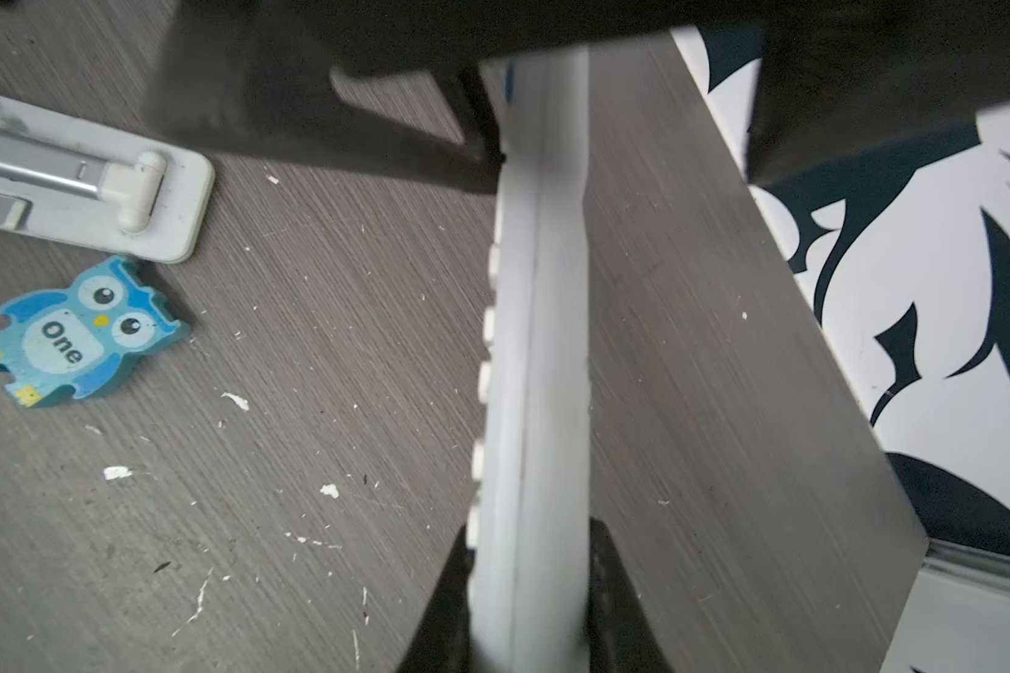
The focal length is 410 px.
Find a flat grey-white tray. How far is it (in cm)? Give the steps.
Position in the image: (179, 193)
Endpoints: (68, 244), (95, 122)
Apparent span = √((95 - 68)² + (244 - 122)²) = 125 px
Real span ≈ 6.7 cm
Distance = focal length × real span / apparent span = 410 × 6.7 / 125 = 22.0 cm
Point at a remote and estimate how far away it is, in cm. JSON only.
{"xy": [536, 346], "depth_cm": 7.2}
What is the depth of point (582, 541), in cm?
7.0
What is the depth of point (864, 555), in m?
0.476
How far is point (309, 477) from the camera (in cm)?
25.6
